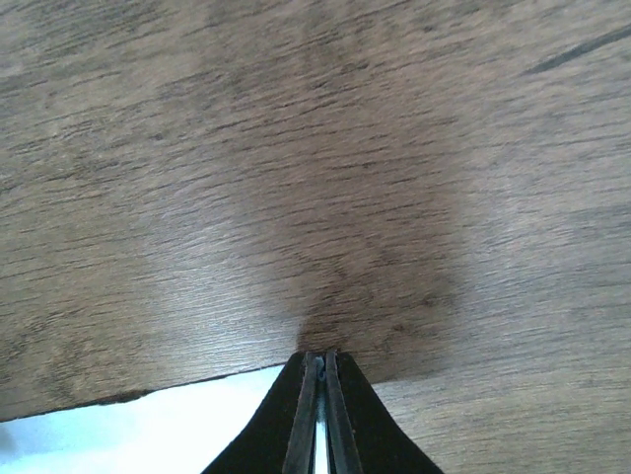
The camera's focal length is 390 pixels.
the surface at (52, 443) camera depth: 4.6 inches
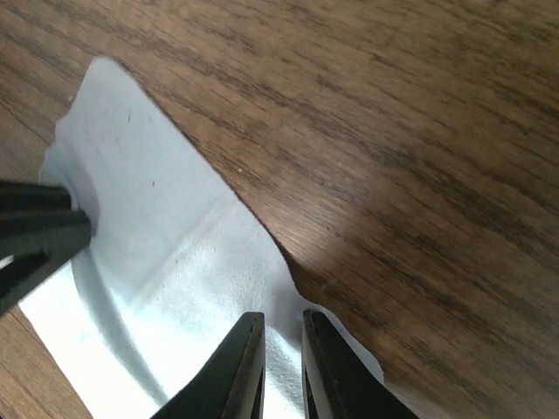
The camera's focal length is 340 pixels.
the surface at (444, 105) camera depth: 2.8 inches
